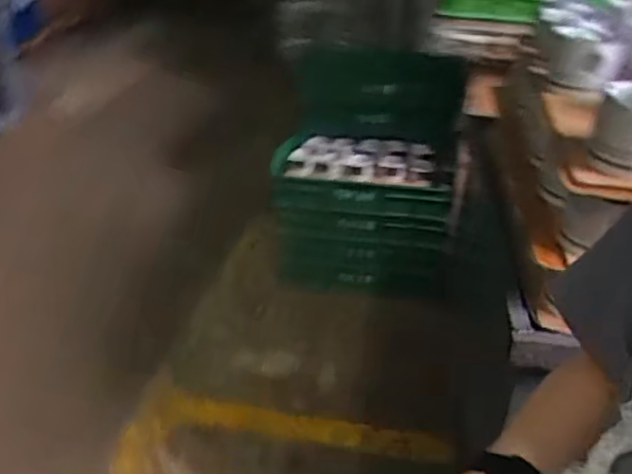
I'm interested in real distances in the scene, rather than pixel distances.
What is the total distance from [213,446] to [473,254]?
826 millimetres

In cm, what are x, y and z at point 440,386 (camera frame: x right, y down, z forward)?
(33.3, 39.9, 164.3)

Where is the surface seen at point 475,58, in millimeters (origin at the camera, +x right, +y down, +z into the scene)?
(357, -399, 1374)

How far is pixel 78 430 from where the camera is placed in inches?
70.25

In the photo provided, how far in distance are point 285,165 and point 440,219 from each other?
456 mm

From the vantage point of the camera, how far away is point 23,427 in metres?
1.756

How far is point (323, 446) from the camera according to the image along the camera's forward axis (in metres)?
1.390

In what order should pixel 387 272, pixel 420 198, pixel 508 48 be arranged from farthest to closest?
pixel 387 272
pixel 420 198
pixel 508 48

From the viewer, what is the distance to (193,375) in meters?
1.508

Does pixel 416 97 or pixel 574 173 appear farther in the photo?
pixel 416 97

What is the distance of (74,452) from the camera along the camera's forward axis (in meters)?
1.786

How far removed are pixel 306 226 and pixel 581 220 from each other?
1099 mm

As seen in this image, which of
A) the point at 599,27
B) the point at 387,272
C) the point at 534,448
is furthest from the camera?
the point at 387,272

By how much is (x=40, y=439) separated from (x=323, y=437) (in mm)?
888

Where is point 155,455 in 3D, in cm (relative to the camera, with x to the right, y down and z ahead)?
(-34.2, 46.5, 131.0)

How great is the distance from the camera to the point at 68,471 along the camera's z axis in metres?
1.771

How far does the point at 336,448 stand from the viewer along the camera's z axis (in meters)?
1.387

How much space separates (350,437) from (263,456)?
0.664ft

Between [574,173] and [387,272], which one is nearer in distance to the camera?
[574,173]

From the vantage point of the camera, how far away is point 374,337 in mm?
1709

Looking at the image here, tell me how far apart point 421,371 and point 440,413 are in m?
0.119

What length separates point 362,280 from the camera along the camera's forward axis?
182.7 centimetres

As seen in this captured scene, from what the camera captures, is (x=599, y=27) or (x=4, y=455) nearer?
(x=599, y=27)
